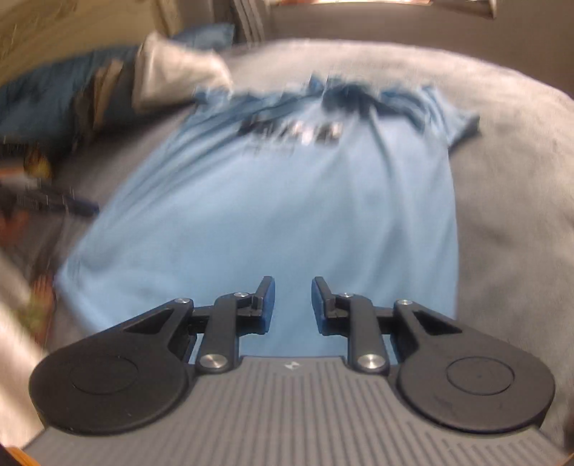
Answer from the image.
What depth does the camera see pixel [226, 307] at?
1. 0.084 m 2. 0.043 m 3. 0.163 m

1

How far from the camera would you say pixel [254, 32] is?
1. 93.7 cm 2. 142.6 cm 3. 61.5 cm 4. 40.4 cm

2

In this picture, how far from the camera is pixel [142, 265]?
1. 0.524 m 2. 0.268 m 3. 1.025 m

2

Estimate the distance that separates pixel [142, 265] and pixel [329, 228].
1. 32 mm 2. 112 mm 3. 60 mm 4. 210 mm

4

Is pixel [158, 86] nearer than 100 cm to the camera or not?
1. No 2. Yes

2

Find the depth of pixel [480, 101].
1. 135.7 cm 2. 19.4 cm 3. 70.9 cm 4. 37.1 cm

4

